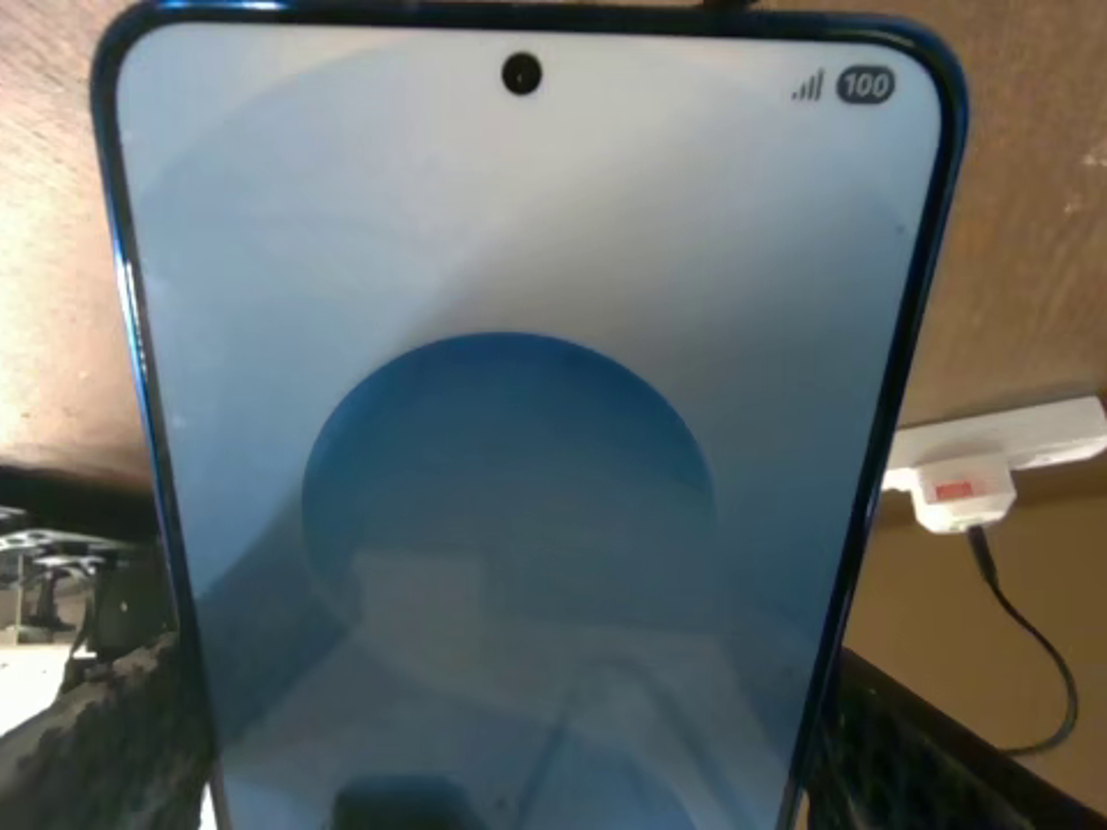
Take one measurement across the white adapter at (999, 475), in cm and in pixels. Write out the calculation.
Physical size ~ 5.6 cm
Endpoints: (989, 416), (1006, 511)
Apparent size = sqrt((1006 - 989)**2 + (511 - 416)**2) = 97 px
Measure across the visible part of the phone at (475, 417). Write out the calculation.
Physical size ~ 7.4 cm
Endpoints: (146, 417), (895, 417)
Apparent size = 895 - 146 = 749 px
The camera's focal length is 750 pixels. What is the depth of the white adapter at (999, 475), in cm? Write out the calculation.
Depth = focal length * physical size / apparent size = 750 * 5.6 / 97 = 43.3 cm
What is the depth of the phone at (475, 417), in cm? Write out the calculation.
Depth = focal length * physical size / apparent size = 750 * 7.4 / 749 = 7.4 cm
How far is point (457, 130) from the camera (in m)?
0.07
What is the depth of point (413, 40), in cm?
6.2
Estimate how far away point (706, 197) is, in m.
0.07
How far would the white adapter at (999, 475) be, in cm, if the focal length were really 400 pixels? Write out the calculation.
Depth = focal length * physical size / apparent size = 400 * 5.6 / 97 = 23.1 cm
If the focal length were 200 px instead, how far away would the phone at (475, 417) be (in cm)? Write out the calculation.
Depth = focal length * physical size / apparent size = 200 * 7.4 / 749 = 2.0 cm
